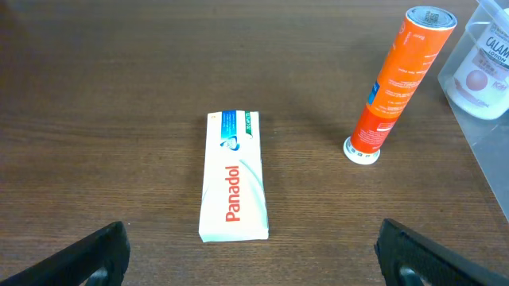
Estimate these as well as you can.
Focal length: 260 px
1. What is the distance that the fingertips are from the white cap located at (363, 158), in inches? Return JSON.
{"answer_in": 7.4}
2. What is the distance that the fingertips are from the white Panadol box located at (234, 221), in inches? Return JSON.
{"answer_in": 3.9}
